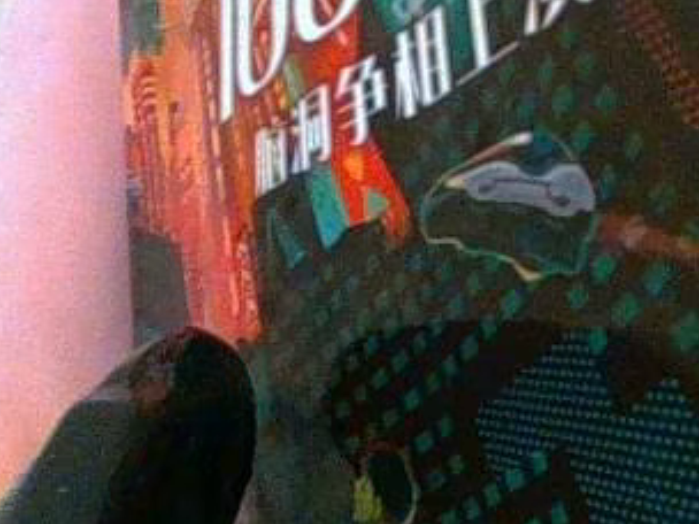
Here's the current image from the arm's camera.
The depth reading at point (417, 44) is 3 in.
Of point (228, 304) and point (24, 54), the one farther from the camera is point (24, 54).
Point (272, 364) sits 4 in from the camera.
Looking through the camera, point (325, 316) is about 4 in away.
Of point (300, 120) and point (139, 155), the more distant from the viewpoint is point (139, 155).
